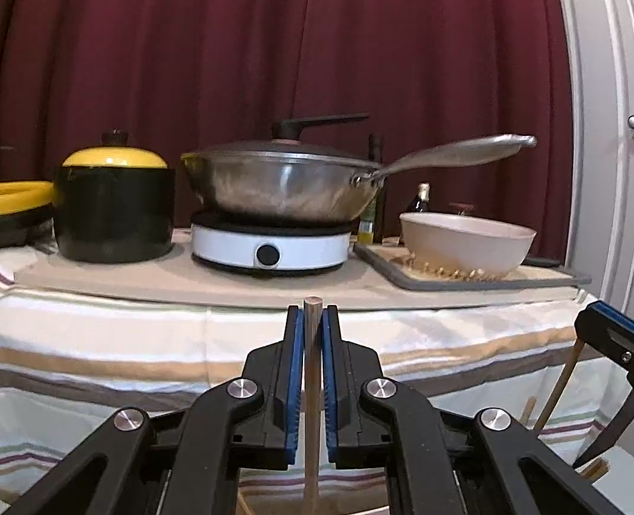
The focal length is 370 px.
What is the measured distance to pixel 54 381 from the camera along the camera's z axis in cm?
32.5

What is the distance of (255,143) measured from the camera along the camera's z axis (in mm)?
464

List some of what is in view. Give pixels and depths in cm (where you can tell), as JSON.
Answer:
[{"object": "striped cloth", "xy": [88, 349], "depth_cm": 33.5}, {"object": "upright wooden chopstick", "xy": [311, 438]}]

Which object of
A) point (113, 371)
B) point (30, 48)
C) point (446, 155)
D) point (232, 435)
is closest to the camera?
point (232, 435)

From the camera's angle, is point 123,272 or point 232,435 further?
point 123,272

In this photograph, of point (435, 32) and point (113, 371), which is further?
point (435, 32)

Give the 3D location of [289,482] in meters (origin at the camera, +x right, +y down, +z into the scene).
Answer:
(-0.034, 0.289, 0.402)

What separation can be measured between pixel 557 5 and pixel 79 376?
133.3cm

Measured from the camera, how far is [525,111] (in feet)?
2.604

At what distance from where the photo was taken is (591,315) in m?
0.150

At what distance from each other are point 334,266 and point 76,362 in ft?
1.300

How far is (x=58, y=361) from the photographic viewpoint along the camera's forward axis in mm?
322

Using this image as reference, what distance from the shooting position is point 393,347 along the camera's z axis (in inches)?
15.88

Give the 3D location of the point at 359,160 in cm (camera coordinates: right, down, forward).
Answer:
(5.4, -12.2, 44.9)

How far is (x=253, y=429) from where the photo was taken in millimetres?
72

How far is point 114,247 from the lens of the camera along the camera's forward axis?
0.485 metres

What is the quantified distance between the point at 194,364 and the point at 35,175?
763mm

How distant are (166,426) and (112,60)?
934mm
